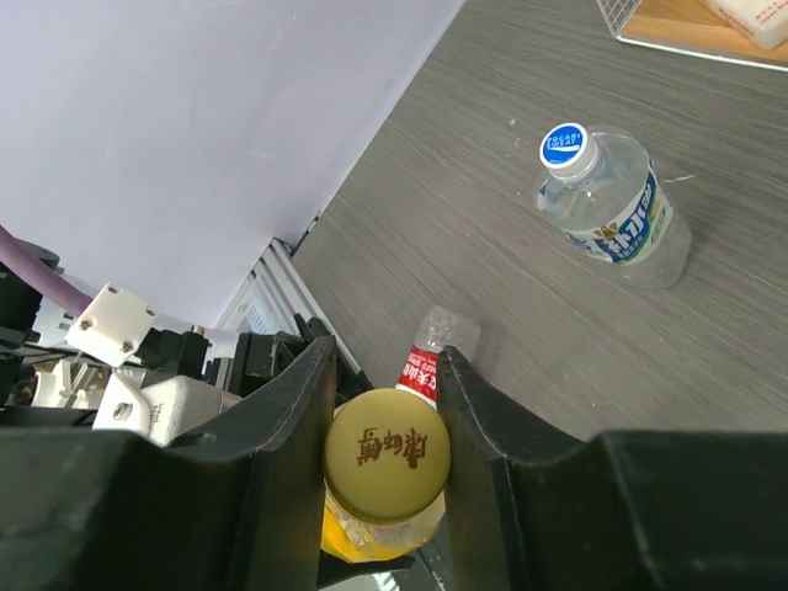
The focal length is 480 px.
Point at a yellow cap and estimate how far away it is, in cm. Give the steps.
Pixel: (387, 443)
Edge pixels: (387, 389), (387, 523)
Span in the image = 523 - 389 = 134 px
Physical span ~ 2.9 cm
Distance = focal length * physical span / span in the image = 480 * 2.9 / 134 = 10.4 cm
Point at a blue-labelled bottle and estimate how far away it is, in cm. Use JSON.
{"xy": [600, 193], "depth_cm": 29.6}
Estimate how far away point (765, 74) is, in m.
0.40
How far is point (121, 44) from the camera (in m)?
0.58
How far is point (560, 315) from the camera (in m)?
0.46
